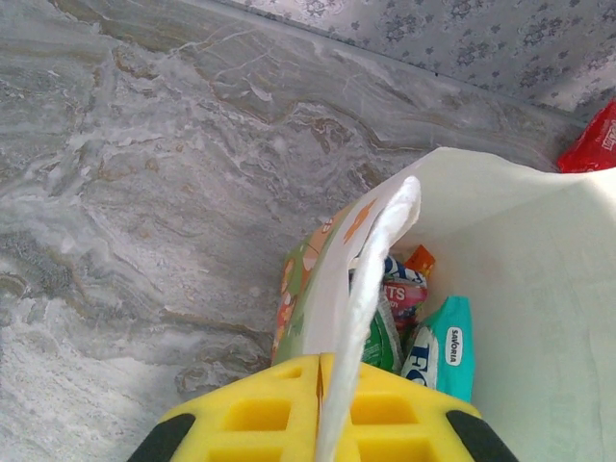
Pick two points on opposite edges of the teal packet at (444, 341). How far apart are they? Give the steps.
Real span ≈ 4.0 cm
Opposite edges: (416, 330), (473, 352)
Apparent span = sqrt((473 - 416)^2 + (352 - 330)^2) = 61 px
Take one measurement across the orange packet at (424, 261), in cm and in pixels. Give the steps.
Real span ≈ 2.2 cm
Opposite edges: (412, 255), (433, 266)
Apparent span = sqrt((433 - 412)^2 + (266 - 255)^2) = 24 px
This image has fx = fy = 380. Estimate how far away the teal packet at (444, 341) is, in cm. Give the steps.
Depth = focal length * real span / apparent span = 380 * 4.0 / 61 = 24.9 cm
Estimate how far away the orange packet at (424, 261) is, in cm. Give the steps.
Depth = focal length * real span / apparent span = 380 * 2.2 / 24 = 34.8 cm
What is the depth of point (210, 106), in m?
0.426
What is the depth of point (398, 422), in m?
0.070
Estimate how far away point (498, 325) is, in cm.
28.4
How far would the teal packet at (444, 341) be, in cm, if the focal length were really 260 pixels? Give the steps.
Depth = focal length * real span / apparent span = 260 * 4.0 / 61 = 17.0 cm
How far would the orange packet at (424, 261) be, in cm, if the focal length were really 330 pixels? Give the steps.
Depth = focal length * real span / apparent span = 330 * 2.2 / 24 = 30.3 cm
